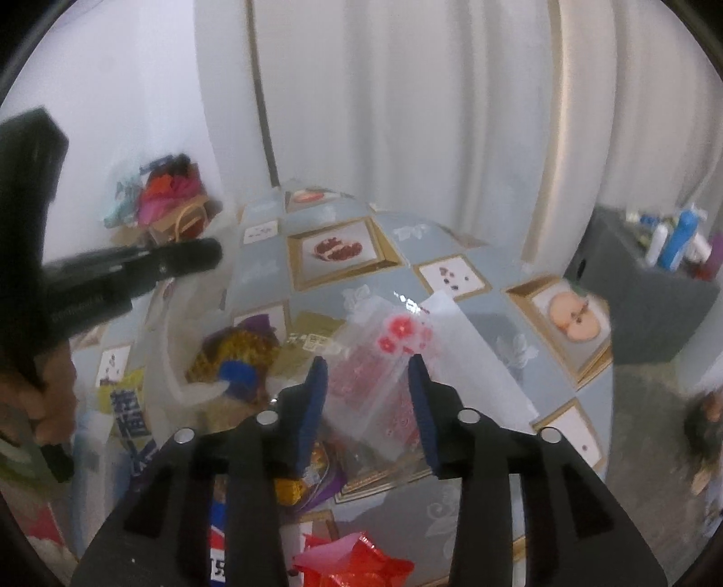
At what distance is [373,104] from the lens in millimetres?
771

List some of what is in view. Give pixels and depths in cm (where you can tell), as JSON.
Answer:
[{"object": "bag", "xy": [181, 343]}, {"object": "blue-capped Pepsi bottle", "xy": [237, 375], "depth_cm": 17.5}, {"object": "red wrapper", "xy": [357, 560]}]

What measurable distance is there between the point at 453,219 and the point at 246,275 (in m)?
0.84

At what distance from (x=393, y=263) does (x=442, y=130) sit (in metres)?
0.70

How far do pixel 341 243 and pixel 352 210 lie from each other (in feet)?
0.31

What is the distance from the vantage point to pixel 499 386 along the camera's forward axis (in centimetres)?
19.3

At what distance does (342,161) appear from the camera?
0.97m

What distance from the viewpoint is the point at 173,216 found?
856mm

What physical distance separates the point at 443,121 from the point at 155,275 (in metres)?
0.90

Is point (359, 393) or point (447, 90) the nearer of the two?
point (359, 393)

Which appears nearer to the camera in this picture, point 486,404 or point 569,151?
point 486,404

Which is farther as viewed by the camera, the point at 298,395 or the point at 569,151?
the point at 569,151

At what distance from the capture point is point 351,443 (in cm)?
17.3

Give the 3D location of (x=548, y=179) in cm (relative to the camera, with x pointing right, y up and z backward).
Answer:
(52.7, 35.7, -64.1)

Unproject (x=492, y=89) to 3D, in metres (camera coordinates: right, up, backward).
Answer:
(0.351, 0.603, -0.566)

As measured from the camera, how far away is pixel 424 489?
14.6 cm

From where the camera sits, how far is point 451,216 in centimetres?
96.0

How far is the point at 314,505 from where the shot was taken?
0.458 feet
